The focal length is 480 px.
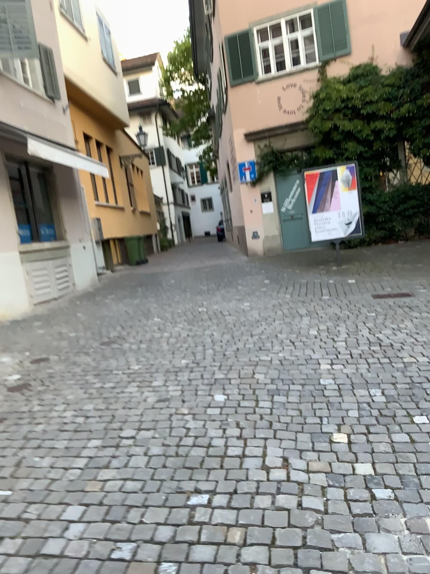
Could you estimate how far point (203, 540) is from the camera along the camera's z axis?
1926 mm

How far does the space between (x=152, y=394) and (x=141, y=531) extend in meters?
1.57

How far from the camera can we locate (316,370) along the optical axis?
151 inches

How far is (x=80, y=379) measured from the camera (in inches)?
162

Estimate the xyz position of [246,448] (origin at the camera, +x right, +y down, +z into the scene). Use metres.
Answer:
(0.18, 0.94, 2.68)

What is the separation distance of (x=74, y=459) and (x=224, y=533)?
43.8 inches

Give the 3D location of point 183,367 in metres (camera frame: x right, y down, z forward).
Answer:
(-0.26, 0.75, 4.14)

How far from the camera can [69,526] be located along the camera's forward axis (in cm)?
212

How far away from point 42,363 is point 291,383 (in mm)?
2498

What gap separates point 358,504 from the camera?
2.12 metres

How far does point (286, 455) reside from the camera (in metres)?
2.58

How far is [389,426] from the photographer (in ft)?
9.37

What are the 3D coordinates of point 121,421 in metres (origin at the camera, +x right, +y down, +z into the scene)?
(-0.61, 0.92, 3.15)

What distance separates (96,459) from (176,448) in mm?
452

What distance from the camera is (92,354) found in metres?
4.76

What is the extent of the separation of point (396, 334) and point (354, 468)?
7.93 ft

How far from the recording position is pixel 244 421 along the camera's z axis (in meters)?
3.01
